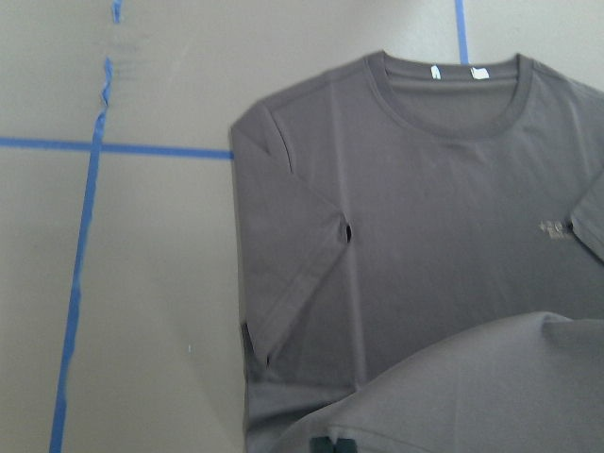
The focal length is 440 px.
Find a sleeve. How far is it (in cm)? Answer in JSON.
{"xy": [293, 231], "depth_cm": 44.3}
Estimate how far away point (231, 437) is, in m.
0.393
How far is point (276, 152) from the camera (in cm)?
46.1
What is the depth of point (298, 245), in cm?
44.0
